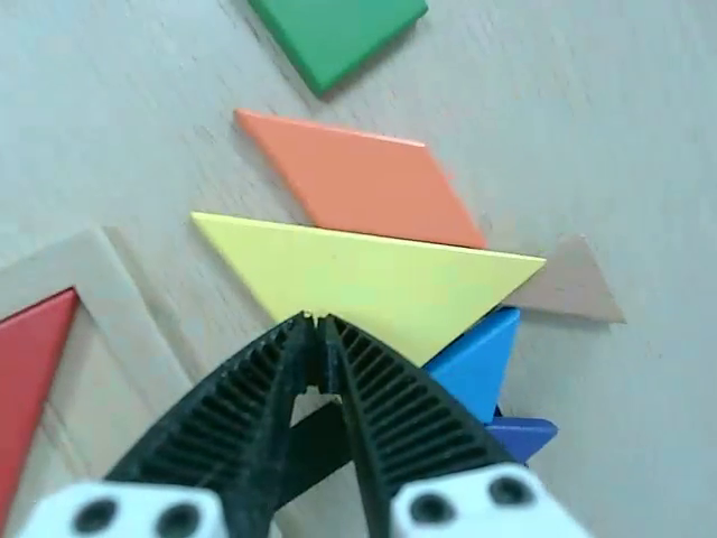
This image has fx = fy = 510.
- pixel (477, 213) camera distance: 0.155 m
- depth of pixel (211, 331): 0.136 m
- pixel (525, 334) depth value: 0.162 m
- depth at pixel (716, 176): 0.176 m
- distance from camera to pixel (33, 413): 0.126 m
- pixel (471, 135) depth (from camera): 0.152 m
